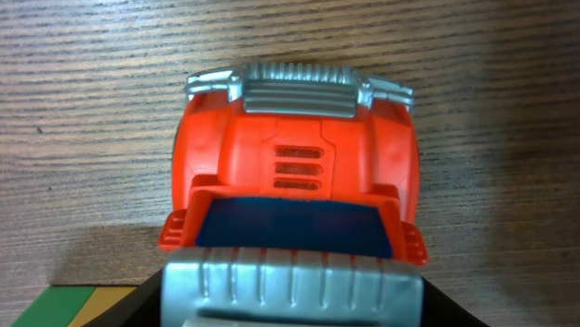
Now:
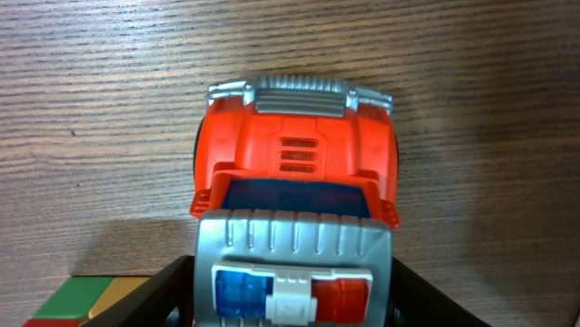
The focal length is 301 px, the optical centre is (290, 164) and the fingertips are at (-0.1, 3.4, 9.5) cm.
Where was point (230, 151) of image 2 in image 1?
[211, 160]
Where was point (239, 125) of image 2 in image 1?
[223, 128]
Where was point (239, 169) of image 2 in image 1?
[222, 185]
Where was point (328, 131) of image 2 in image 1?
[336, 137]
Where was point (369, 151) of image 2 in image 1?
[386, 161]
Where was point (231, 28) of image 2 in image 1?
[219, 5]
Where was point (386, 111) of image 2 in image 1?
[406, 108]
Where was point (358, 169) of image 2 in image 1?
[372, 184]
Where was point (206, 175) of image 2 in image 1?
[183, 191]
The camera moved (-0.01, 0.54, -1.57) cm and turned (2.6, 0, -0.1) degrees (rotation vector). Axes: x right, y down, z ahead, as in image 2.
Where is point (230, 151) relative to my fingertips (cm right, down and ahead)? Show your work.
Same point in image 1: (211, 160)
Lens distortion: small
Corrected for the turn = (211, 160) rotated by (-2.6, 0, 0.1) degrees = (211, 174)
Shift in y = 174 − 151 = 23 px
Pixels from centre = 174 − 164 = 10 px
Depth = (focal length × move down − pixels from centre × move ahead) / shift = (301 × 0.54 − 10 × (-1.57)) / 23 = (162.54 − (-15.7)) / 23 = 178.24 / 23 = 7.7 cm
Right of the camera = (x − centre x) × depth / focal length = (230 − 290) × 7.7 / 301 = -1.5 cm
Down from the camera = (y − centre y) × depth / focal length = (151 − 164) × 7.7 / 301 = -0.3 cm
From the fingertips = (right, down, depth) − fingertips = (-1.5, -0.3, 7.7) − (-0.1, 3.4, 9.5) = (-1.4, -3.7, -1.8) cm
Would the fingertips close on that exact spot? no
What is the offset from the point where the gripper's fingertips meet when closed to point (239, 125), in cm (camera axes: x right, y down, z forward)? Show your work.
Same point in image 1: (223, 128)
Lens distortion: small
Corrected for the turn = (223, 128) rotated by (-2.6, 0, 0.1) degrees = (223, 142)
Shift in y = 142 − 125 = 17 px
Pixels from centre = 142 − 164 = -22 px
Depth = (focal length × move down − pixels from centre × move ahead) / shift = (301 × 0.54 − (-22) × (-1.57)) / 17 = (162.54 − 34.54) / 17 = 128 / 17 = 7.5 cm
Right of the camera = (x − centre x) × depth / focal length = (239 − 290) × 7.5 / 301 = -1.3 cm
Down from the camera = (y − centre y) × depth / focal length = (125 − 164) × 7.5 / 301 = -1.0 cm
From the fingertips = (right, down, depth) − fingertips = (-1.3, -1.0, 7.5) − (-0.1, 3.4, 9.5) = (-1.2, -4.4, -2.0) cm
Would the fingertips close on that exact spot? no
